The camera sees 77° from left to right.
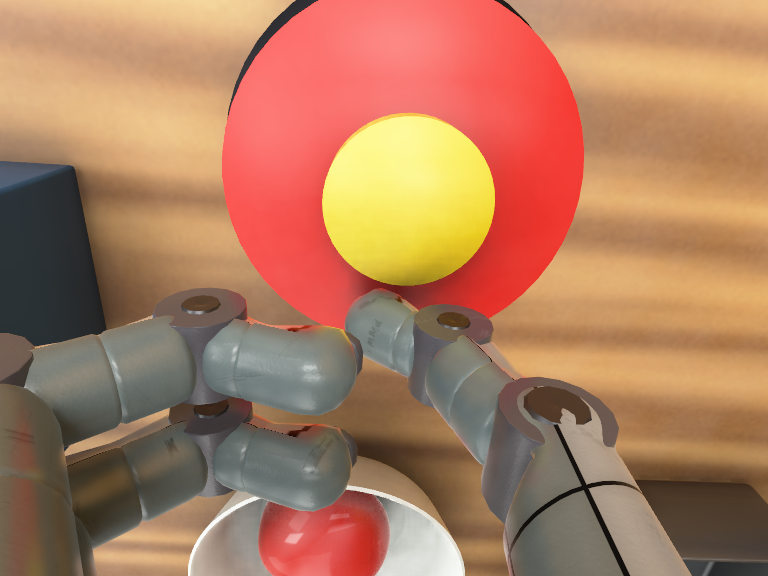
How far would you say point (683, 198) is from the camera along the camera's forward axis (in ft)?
0.75

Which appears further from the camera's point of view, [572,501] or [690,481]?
[690,481]

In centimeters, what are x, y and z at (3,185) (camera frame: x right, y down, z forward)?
(-14.0, -3.8, 17.8)

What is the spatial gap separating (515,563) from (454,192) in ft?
0.23

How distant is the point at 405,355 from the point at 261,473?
0.04m

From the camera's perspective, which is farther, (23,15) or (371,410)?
(371,410)

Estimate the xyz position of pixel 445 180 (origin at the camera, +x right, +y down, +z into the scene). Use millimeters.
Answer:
(13, -23, 106)

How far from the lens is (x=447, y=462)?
0.30 meters

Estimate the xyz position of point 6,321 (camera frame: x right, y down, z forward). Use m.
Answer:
(-0.139, 0.012, 0.179)

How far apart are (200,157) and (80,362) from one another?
0.540 ft

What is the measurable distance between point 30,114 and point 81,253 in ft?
0.20

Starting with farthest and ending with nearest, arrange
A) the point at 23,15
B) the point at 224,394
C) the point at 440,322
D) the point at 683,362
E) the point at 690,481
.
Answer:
1. the point at 690,481
2. the point at 683,362
3. the point at 23,15
4. the point at 440,322
5. the point at 224,394

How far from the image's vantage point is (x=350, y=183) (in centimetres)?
10.7

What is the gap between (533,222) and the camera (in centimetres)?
12.9

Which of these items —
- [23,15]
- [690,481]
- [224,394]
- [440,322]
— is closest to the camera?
[224,394]

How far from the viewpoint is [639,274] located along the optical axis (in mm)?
246

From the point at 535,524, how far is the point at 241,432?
55 millimetres

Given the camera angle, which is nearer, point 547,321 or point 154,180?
point 154,180

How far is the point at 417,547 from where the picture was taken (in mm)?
306

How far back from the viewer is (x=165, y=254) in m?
0.24

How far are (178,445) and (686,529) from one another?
295 mm

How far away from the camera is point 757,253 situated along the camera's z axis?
0.24m

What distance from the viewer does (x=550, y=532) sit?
6.3 centimetres
